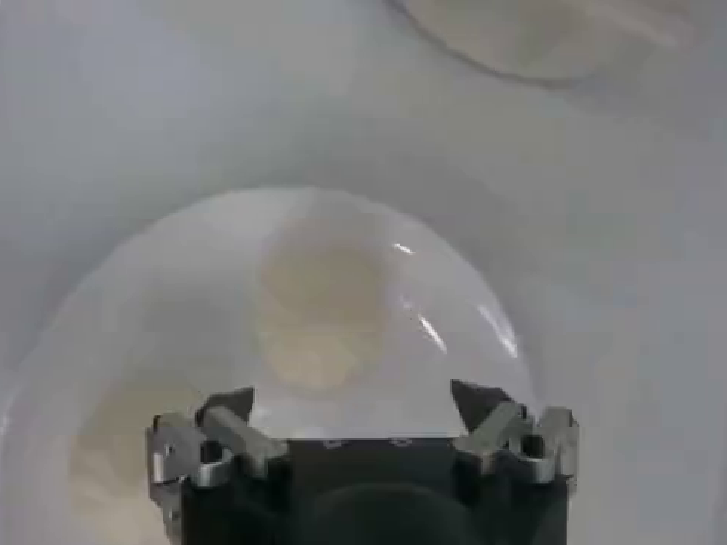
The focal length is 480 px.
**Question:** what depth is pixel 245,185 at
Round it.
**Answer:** 29 centimetres.

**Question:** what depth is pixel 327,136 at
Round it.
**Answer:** 31 centimetres.

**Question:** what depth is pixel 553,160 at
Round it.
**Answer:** 37 centimetres.

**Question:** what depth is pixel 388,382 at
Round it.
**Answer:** 31 centimetres.

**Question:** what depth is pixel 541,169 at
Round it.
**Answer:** 37 centimetres.

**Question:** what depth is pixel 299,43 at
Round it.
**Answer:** 31 centimetres.

